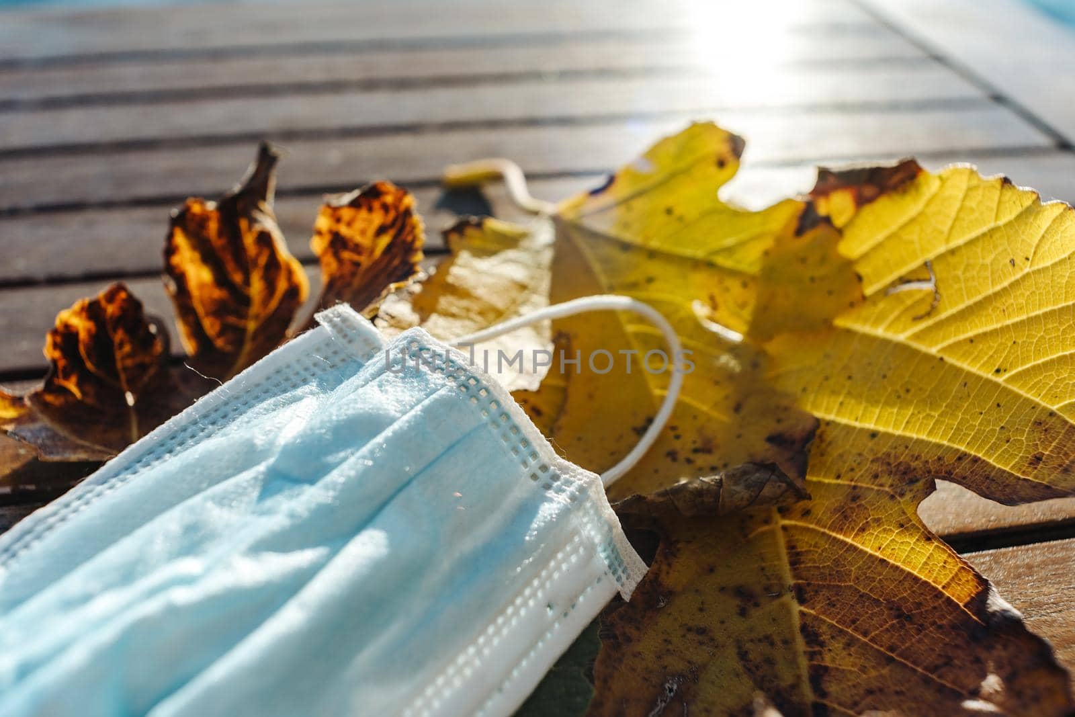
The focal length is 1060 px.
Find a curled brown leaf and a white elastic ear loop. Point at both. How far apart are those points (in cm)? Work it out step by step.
Curled brown leaf: at (234, 275), depth ≈ 29.1 cm
White elastic ear loop: at (605, 306), depth ≈ 26.4 cm
Difference across the image ≈ 10.1 cm
Depth difference = 29.1 - 26.4 = 2.7 cm
Total distance = √(difference across the image² + depth difference²) = √(10.1² + 2.7²) = 10.5 cm
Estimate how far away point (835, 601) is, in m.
0.23
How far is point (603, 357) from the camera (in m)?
0.28
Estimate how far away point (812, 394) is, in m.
0.25
